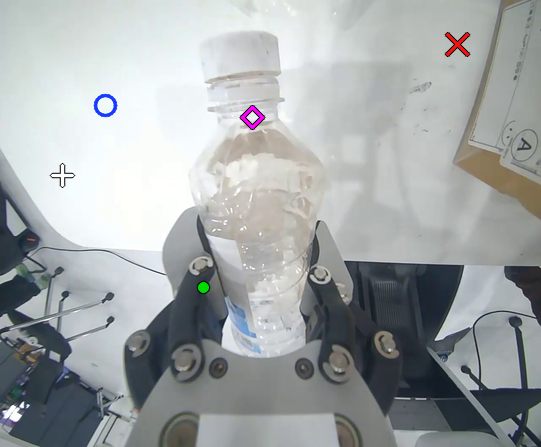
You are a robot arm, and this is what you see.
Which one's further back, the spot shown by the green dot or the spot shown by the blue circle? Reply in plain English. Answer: My answer is the spot shown by the blue circle.
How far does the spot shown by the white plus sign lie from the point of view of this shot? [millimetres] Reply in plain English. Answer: 217 millimetres, roughly.
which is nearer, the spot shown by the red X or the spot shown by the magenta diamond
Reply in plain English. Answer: The spot shown by the magenta diamond is nearer the lens.
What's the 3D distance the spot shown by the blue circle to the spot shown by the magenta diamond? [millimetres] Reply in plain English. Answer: My estimate is 170 millimetres.
